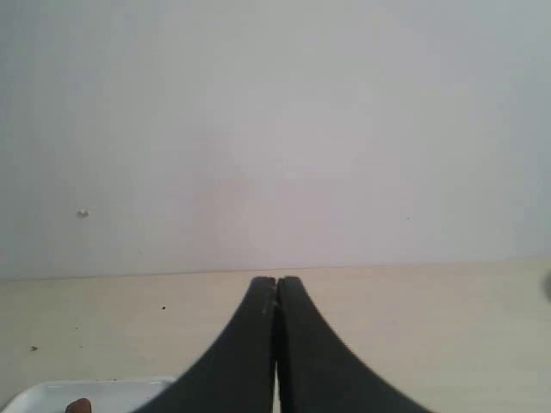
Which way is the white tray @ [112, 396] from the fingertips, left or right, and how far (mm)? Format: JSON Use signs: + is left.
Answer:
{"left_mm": 173}
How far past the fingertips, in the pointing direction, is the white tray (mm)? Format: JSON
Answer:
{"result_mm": 257}
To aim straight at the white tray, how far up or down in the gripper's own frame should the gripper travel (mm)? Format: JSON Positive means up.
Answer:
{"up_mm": -296}
